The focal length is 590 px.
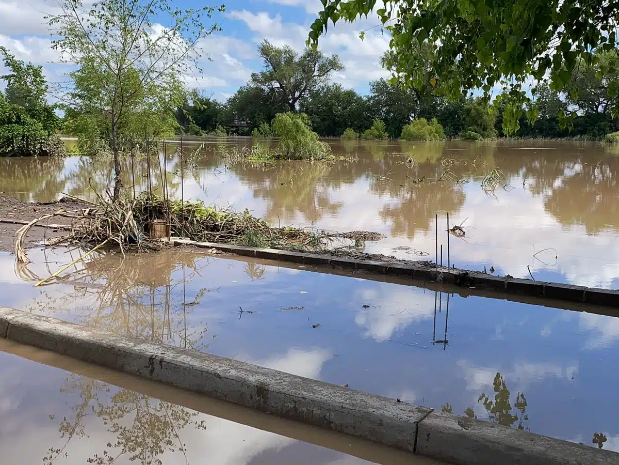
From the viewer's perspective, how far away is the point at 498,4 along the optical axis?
2.95 meters

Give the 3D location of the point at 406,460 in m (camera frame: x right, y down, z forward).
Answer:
(0.54, 1.26, 3.24)

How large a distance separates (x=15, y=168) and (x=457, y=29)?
24129 millimetres

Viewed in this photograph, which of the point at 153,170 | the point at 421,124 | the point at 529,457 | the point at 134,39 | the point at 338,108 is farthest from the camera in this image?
the point at 338,108

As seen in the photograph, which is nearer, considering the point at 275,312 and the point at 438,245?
the point at 275,312

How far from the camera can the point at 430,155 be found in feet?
115

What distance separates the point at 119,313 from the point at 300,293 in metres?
1.94

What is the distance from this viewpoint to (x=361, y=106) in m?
75.5

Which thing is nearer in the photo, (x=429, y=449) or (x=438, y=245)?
(x=429, y=449)

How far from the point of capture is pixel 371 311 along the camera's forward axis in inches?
237

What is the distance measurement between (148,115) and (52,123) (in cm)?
1807

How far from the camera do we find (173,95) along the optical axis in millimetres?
14188

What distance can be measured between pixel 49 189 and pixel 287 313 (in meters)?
14.9

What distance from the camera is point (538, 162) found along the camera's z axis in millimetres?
28825

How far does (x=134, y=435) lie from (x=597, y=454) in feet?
8.64

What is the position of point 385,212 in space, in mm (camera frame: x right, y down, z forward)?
(1739, -456, 13471)

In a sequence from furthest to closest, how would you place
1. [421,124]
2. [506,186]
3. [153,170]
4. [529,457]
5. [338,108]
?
1. [338,108]
2. [421,124]
3. [153,170]
4. [506,186]
5. [529,457]

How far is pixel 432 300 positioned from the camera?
6.41 meters

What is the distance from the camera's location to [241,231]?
982 centimetres

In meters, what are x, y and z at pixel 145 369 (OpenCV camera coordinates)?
(-1.17, 0.98, 4.28)

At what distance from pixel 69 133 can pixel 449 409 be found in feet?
86.4

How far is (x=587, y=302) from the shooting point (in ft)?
20.4

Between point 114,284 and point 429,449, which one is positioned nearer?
point 429,449
